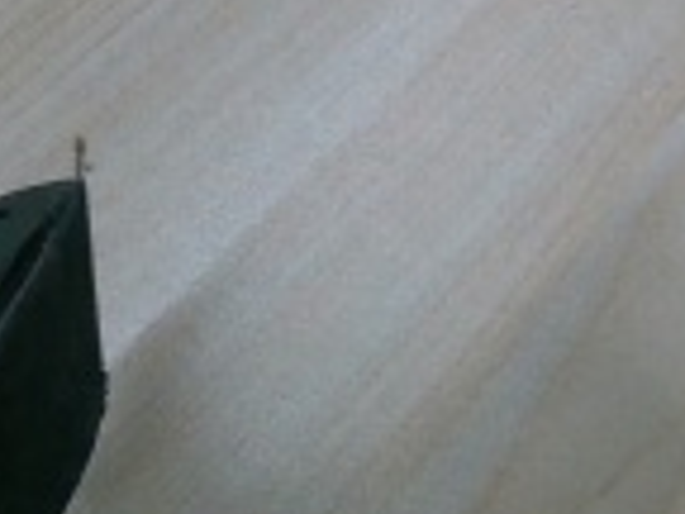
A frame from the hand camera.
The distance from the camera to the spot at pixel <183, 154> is 0.126 m.
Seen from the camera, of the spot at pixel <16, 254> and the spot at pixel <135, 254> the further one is the spot at pixel <135, 254>.
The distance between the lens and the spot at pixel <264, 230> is 0.123 m.
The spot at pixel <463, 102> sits 0.129 m from the camera.
